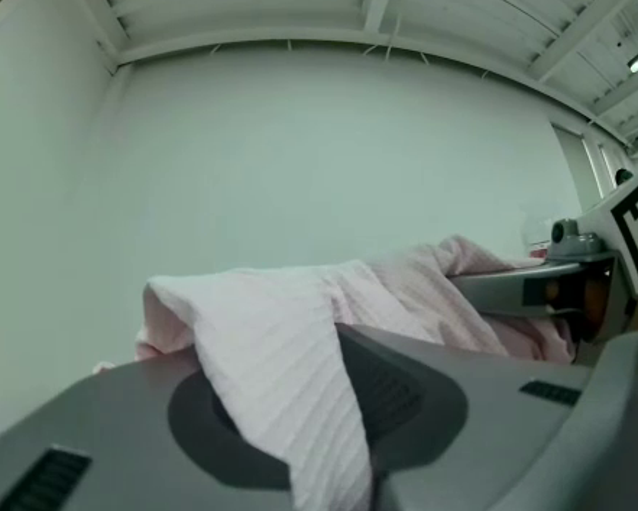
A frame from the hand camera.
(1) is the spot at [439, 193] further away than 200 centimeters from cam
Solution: Nope
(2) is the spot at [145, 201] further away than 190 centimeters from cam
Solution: Nope
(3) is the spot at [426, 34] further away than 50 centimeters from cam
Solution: Yep
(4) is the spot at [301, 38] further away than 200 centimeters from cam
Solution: Nope
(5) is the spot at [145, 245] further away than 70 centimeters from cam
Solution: Yep
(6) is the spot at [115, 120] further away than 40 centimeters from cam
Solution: Yep
